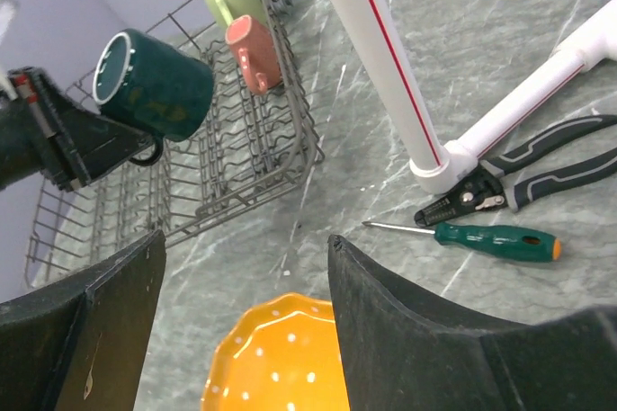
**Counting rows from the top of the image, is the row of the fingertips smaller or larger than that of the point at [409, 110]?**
Larger.

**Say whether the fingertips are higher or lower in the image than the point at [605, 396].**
Higher.

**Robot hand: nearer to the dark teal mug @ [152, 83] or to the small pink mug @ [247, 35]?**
The dark teal mug.

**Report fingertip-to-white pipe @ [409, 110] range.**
18 centimeters.

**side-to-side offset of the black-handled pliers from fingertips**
20 centimeters to the right.

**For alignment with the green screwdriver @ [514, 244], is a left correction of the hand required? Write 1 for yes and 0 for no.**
0

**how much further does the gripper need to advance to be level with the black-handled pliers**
14 centimeters.

